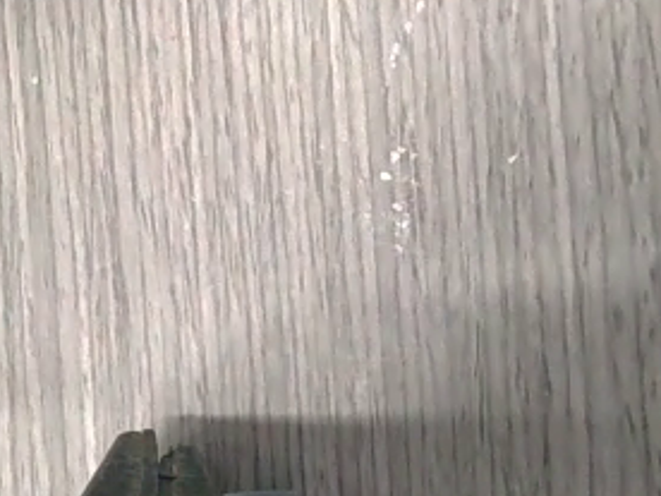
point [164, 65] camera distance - 5.9 in.
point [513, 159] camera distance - 5.3 in.
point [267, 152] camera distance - 5.7 in.
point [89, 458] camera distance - 6.0 in.
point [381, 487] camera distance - 5.5 in.
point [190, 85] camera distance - 5.9 in.
